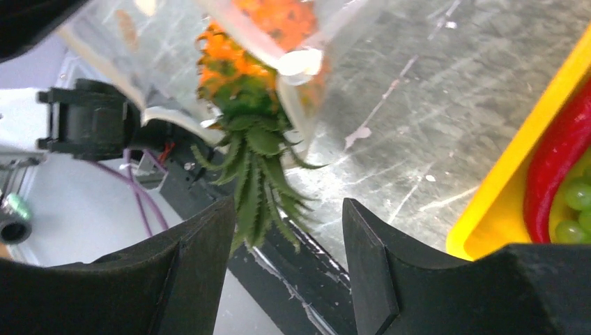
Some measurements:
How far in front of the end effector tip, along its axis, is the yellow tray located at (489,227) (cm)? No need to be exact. 5 centimetres
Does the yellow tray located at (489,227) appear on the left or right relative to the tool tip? right
